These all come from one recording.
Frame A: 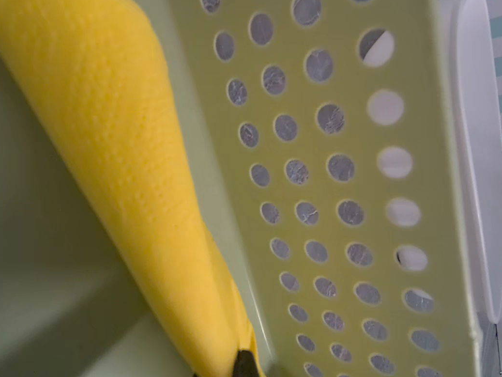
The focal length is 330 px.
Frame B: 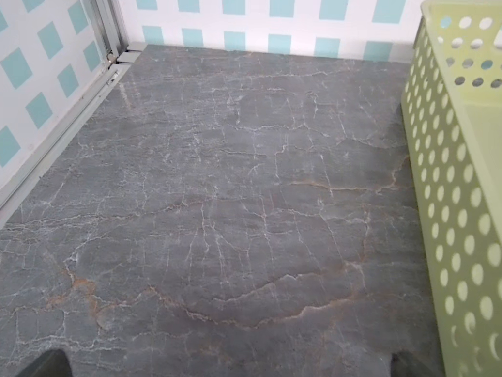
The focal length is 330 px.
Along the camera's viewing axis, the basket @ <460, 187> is 17.4 cm out.
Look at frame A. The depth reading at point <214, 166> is 13.2 cm.
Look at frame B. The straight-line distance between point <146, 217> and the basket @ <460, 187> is 20.0 cm.
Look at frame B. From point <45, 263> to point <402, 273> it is 24.1 cm.
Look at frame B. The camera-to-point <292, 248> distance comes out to 22.6 cm.
